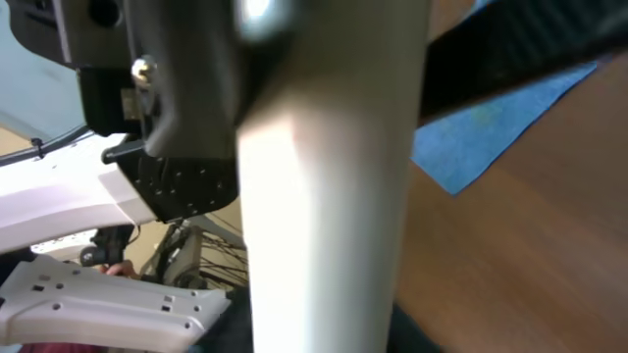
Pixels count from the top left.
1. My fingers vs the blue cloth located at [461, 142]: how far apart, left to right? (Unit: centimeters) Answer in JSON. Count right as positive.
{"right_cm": 20.6}
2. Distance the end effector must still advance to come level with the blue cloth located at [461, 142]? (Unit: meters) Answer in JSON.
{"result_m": 0.357}
